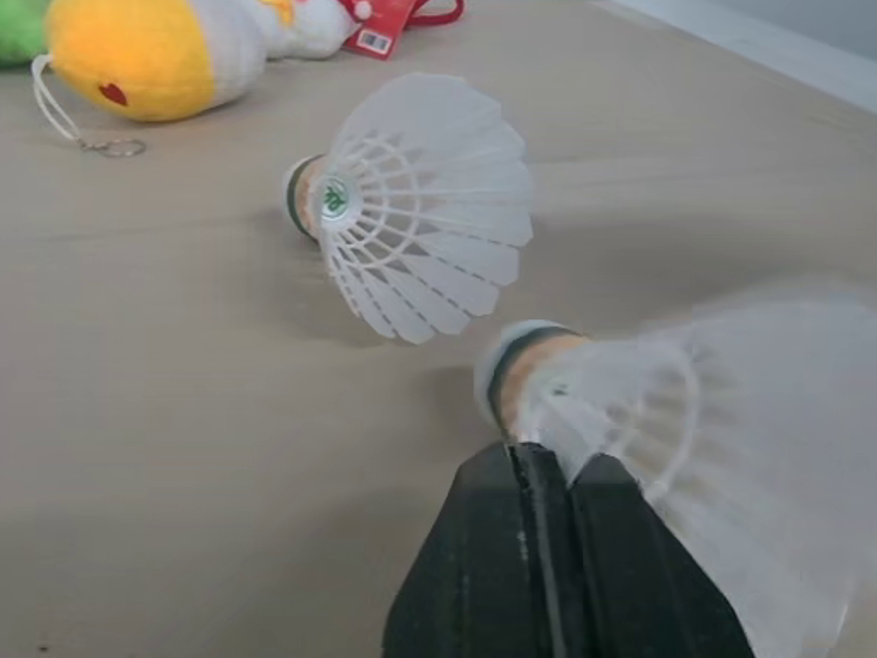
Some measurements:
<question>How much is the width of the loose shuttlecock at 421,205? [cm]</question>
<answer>~6.0 centimetres</answer>
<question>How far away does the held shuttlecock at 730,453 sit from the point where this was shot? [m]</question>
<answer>~0.115 metres</answer>
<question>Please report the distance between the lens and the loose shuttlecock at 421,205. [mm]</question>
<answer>~176 millimetres</answer>
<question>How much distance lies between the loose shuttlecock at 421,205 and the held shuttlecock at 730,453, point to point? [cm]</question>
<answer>~10.3 centimetres</answer>
